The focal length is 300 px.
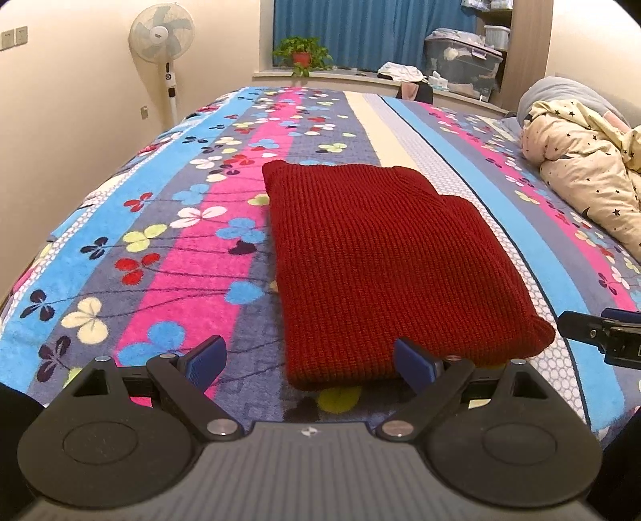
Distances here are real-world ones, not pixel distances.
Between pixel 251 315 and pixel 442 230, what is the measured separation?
0.673 feet

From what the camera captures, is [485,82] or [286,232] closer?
[286,232]

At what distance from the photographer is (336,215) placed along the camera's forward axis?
291 millimetres

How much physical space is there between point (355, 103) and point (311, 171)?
0.99 metres

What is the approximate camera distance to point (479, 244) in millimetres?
254

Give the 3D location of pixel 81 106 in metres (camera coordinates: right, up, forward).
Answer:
(-1.211, 0.852, 1.033)

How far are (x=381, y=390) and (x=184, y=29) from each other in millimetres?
2084

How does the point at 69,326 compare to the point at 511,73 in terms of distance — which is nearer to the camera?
the point at 69,326

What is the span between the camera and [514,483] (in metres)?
0.04

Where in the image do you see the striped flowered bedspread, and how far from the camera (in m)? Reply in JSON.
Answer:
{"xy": [160, 261], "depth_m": 0.340}

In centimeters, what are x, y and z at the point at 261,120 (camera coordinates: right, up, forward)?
(-16.1, 47.0, 85.8)

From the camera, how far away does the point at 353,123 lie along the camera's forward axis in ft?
2.90

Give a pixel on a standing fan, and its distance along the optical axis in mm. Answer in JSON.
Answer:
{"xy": [162, 48], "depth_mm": 1330}

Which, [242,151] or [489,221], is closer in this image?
[489,221]

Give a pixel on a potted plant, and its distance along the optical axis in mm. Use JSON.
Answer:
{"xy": [303, 52], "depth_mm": 1791}

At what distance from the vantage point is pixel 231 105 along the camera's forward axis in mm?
1028

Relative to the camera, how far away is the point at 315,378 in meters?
0.20

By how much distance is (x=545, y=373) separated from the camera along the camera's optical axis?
0.797 ft

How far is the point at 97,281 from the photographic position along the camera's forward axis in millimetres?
302

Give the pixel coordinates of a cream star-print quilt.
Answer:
(589, 176)

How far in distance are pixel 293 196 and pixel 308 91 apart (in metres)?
1.29

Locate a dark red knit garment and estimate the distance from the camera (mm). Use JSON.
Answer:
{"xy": [381, 257], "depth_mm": 252}
